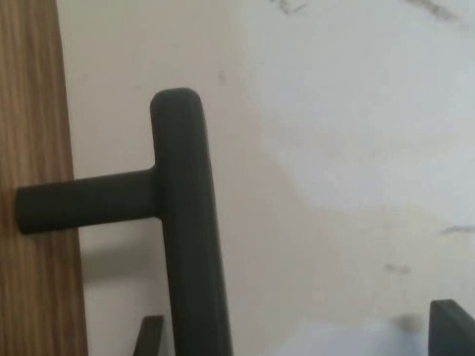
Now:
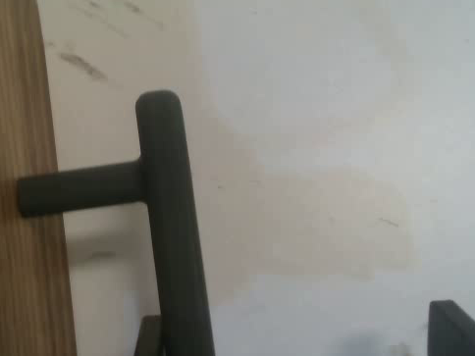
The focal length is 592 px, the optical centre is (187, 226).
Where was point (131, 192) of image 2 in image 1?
moved
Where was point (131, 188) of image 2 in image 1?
moved
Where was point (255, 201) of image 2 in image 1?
out of view
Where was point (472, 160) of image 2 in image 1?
out of view
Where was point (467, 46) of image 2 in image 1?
out of view
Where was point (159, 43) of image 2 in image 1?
out of view
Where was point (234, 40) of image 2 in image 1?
out of view
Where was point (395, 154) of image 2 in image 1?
out of view
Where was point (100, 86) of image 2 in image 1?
[446, 28]
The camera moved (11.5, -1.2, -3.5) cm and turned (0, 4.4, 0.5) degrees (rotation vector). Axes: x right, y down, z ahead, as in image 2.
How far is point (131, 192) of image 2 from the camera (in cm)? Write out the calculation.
In image 1: it moved, so can't triangulate
Depth by eye ≈ 17.2 cm
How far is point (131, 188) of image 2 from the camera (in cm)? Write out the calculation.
In image 1: it moved, so can't triangulate
Depth by eye ≈ 17.1 cm
